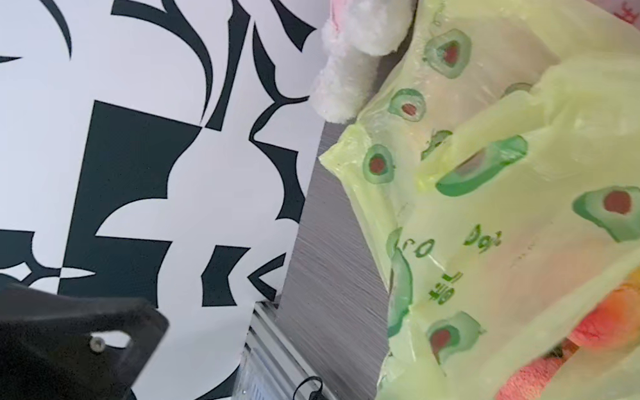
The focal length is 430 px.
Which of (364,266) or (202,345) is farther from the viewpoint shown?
(202,345)

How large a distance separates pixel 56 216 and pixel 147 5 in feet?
0.892

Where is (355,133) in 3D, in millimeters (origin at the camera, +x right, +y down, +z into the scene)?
(45, -74, 511)

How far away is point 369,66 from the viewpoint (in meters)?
0.474

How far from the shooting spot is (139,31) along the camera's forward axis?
0.577 meters

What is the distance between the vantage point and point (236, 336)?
30.17 inches

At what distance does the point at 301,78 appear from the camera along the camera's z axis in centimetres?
70.2

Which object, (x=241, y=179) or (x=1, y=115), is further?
(x=241, y=179)

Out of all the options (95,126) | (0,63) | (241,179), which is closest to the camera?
(0,63)

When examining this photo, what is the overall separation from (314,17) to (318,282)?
15.14 inches

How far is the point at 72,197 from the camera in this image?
59.0cm

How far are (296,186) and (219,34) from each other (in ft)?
0.827

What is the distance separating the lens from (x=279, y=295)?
30.99 inches

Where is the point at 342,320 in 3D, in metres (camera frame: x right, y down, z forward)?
(0.033, 0.149, 0.577)

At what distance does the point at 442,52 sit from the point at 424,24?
31 millimetres

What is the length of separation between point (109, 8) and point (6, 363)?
1.557 ft

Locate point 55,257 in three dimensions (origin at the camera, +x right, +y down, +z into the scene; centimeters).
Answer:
(-33.0, 6.7, 59.9)

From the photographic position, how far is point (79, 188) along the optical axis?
59.2 centimetres

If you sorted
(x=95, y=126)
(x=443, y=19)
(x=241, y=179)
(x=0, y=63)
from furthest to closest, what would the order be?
(x=241, y=179) > (x=95, y=126) > (x=0, y=63) > (x=443, y=19)

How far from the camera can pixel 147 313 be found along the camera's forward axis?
0.530 ft

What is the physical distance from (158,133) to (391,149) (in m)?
0.336

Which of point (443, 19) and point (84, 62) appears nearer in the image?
point (443, 19)

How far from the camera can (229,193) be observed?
0.695 m
